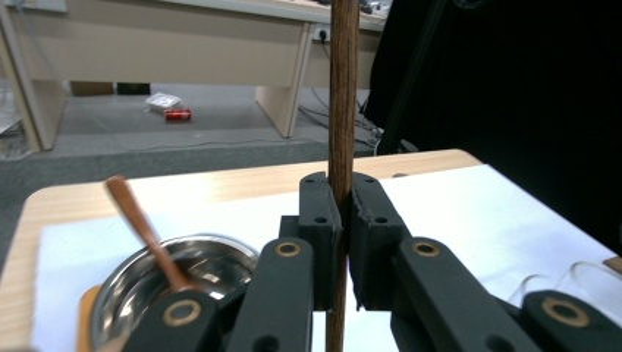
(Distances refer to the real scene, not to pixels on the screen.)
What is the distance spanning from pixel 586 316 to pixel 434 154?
2.255 ft

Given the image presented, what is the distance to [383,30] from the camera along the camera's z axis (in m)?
1.622

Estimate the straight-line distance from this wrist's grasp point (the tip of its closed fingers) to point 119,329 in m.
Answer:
0.218

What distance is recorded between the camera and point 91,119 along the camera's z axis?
172.4 centimetres

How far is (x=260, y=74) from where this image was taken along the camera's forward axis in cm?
169.2

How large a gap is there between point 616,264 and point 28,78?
6.051 feet

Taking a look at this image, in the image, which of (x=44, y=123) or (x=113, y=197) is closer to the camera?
(x=113, y=197)

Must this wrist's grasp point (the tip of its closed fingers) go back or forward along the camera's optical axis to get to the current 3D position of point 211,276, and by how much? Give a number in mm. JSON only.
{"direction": "forward", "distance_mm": 179}

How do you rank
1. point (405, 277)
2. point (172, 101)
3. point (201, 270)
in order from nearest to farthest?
point (405, 277)
point (201, 270)
point (172, 101)

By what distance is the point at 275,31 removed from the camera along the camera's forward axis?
157.3cm

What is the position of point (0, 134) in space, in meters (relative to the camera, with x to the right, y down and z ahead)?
(-1.354, -0.185, 1.383)

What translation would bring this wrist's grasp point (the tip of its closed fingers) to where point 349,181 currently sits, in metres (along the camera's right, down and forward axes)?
(0.003, -0.006, -0.012)

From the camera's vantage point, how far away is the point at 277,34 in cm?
159.1

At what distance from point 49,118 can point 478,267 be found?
1843 mm

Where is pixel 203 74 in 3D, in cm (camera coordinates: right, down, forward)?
(-52.6, -50.4, 156.0)

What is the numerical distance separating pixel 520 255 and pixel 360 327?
0.283 m

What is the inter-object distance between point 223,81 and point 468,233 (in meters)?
1.467

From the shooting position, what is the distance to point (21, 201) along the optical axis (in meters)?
1.168

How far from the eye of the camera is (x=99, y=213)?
0.381m

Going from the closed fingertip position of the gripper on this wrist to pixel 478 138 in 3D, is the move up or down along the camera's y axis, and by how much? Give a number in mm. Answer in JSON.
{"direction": "up", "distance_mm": 173}

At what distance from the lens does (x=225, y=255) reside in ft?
0.964

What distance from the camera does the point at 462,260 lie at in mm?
412

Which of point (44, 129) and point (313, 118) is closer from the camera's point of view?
point (44, 129)

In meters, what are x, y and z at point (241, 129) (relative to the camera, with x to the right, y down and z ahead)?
(-0.427, -0.290, 1.977)

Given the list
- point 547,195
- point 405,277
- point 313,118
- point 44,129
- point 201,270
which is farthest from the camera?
point 313,118

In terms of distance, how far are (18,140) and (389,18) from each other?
183.8 centimetres

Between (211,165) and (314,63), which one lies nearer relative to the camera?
(211,165)
